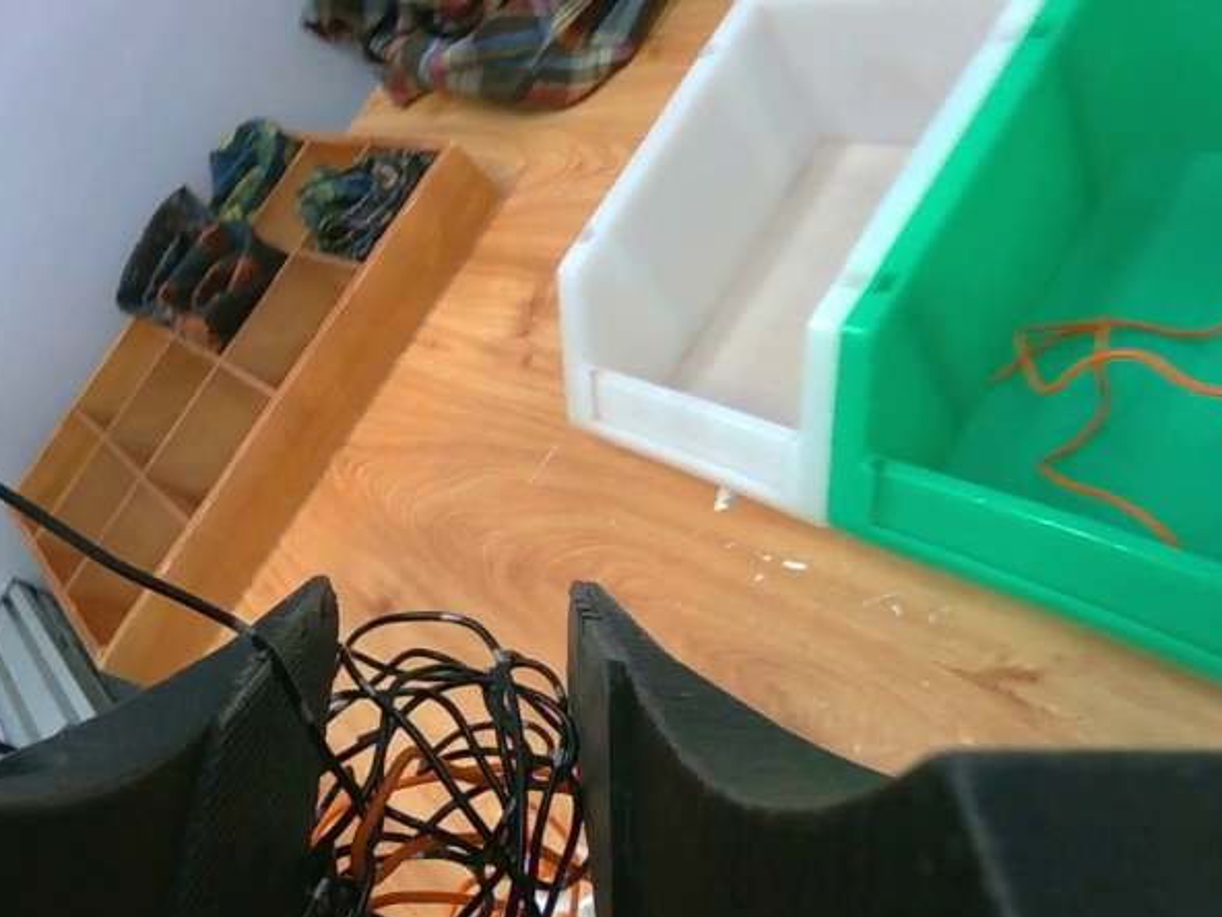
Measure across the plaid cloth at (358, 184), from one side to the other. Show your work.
Actual size ≈ 6.5 cm
Edge pixels: (318, 246), (381, 151)
Size in the image = √((381 - 318)² + (246 - 151)²) = 114 px
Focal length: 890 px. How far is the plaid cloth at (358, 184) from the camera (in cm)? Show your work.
Distance = focal length × actual size / size in the image = 890 × 6.5 / 114 = 50.7 cm
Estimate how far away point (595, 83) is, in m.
0.514
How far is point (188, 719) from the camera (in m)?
0.087
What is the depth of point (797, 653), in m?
0.294
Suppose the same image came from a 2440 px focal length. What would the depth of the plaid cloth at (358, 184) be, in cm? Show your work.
Distance = focal length × actual size / size in the image = 2440 × 6.5 / 114 = 139.1 cm
